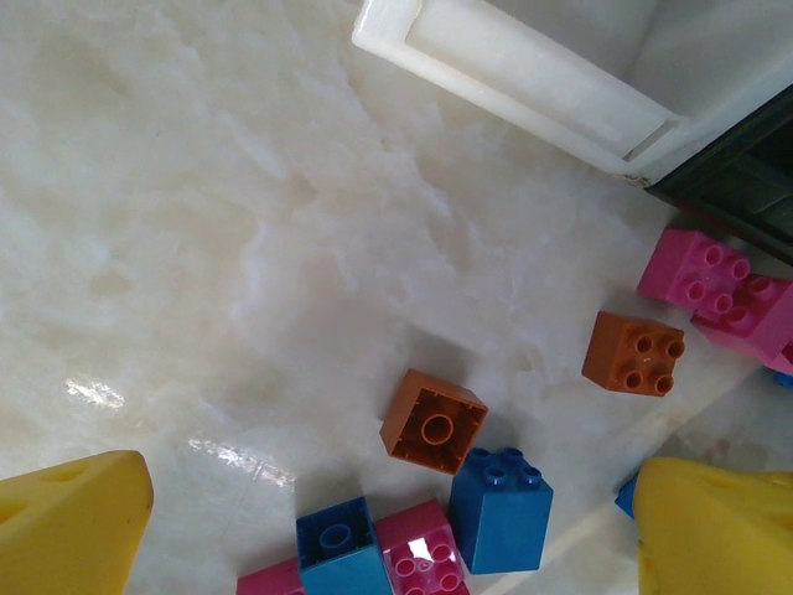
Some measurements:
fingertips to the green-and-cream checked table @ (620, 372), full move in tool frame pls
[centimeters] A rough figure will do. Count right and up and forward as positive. not in the image
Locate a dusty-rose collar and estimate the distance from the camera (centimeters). no dusty-rose collar in this image
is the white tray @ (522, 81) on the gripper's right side yes
